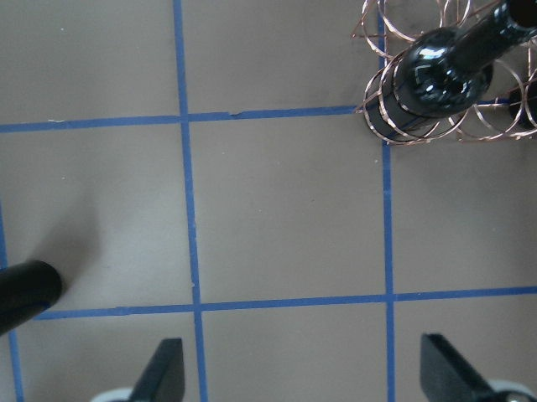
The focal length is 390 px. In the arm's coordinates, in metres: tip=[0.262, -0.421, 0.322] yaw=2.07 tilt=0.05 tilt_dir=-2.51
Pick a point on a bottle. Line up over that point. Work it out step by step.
Bottle: at (440, 75)
Where the gripper would land: (283, 236)
Offset right in the image ≈ 0.119 m
Offset up in the image ≈ 0.147 m
Image right, in the arm's axes = (cos(yaw), sin(yaw)) = (cos(2.07), sin(2.07)) = (-0.479, 0.878)
Image up, in the arm's axes = (-sin(yaw), cos(yaw)) = (-0.878, -0.479)
Move = offset right · image right + offset up · image up = 0.119 · (-0.479, 0.878) + 0.147 · (-0.878, -0.479) = (-0.186, 0.034) m
Target = tip + move = (0.262, -0.421) + (-0.186, 0.034) = (0.076, -0.387) m
Length of the move = √((-0.186)² + 0.034²) = 0.189 m
Lined up before moving (within 0.02 m)? 0.189 ≥ 0.02, so no
